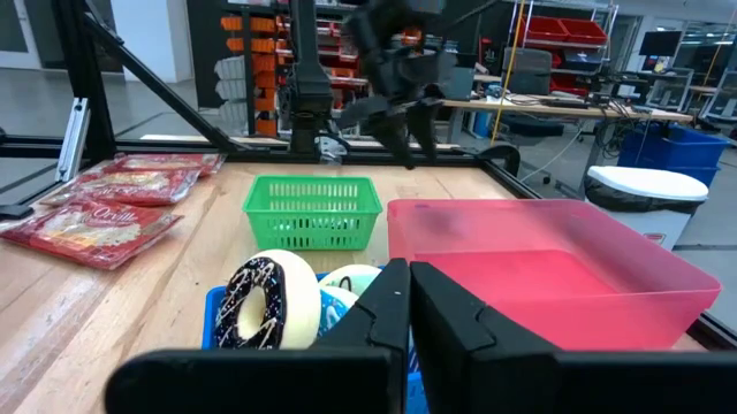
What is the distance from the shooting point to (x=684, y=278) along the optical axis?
0.330 metres

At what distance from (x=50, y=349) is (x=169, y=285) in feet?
0.323

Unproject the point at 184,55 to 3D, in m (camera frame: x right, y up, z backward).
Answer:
(-2.115, 1.746, -4.195)

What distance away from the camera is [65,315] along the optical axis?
31.4 centimetres

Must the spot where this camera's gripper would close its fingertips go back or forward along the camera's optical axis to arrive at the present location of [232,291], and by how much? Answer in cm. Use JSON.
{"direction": "forward", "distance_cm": 13.5}

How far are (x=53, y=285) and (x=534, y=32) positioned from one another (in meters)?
3.672

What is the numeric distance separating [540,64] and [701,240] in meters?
1.603

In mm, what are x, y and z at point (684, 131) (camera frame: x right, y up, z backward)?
(2440, 604, -2863)

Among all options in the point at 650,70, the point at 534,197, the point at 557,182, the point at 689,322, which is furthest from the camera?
the point at 650,70

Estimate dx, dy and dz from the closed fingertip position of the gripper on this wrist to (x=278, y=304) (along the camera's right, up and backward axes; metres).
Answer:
(-0.063, -0.035, -0.102)

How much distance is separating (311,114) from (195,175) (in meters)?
0.237

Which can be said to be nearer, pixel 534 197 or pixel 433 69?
pixel 433 69

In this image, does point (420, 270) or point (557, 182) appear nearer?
point (420, 270)

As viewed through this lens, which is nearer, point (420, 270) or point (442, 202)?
point (420, 270)

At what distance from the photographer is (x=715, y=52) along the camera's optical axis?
411.3cm

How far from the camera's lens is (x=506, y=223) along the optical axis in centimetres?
45.6

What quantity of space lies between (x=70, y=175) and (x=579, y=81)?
3.506 meters

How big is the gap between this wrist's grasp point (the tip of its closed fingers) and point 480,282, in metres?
0.322

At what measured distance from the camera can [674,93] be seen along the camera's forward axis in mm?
4299

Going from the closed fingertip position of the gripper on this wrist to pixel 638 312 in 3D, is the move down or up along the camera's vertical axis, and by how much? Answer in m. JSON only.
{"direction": "down", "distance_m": 0.063}

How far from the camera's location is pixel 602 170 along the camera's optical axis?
69.18 inches

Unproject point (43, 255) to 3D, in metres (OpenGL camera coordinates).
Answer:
(-0.348, -0.050, -0.391)

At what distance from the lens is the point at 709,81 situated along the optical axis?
13.929 ft

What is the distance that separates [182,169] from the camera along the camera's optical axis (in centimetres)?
60.9

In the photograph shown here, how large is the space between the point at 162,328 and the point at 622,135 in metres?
3.693

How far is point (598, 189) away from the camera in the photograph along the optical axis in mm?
1687

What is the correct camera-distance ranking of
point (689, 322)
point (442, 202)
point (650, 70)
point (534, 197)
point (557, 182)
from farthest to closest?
point (650, 70) > point (557, 182) > point (534, 197) > point (442, 202) > point (689, 322)
